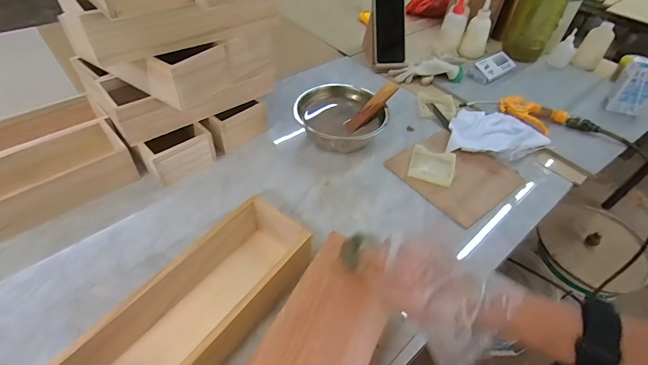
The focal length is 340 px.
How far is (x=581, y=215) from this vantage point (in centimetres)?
115.0

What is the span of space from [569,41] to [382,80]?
53.9 cm

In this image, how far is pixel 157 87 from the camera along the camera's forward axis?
1.616 feet

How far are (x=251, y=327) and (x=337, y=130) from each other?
1.193ft

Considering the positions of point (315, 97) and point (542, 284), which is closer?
point (315, 97)

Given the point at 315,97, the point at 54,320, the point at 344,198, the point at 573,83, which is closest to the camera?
the point at 54,320

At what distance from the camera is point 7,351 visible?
1.238 ft

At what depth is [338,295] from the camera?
35.6cm

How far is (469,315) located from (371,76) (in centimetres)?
68.6

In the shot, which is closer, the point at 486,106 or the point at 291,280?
the point at 291,280

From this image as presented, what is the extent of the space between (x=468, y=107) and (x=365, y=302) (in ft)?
1.935

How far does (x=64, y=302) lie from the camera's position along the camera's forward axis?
415 mm

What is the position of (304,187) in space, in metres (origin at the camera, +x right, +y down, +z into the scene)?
(-0.033, 0.009, 0.577)

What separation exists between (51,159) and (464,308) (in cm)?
63.9

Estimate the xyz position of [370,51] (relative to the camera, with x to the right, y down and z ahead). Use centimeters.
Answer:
(12.1, -34.6, 90.1)

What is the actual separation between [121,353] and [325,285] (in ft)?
0.765

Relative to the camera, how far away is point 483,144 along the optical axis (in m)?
0.644

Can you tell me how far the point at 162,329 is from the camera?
40.4 cm

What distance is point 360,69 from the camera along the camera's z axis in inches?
35.23

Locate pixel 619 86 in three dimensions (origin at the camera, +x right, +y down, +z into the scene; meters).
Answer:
(0.675, -0.220, 0.783)

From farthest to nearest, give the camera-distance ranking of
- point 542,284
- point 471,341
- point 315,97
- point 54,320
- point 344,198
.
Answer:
point 542,284 > point 315,97 > point 344,198 > point 54,320 > point 471,341

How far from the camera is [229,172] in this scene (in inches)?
23.98
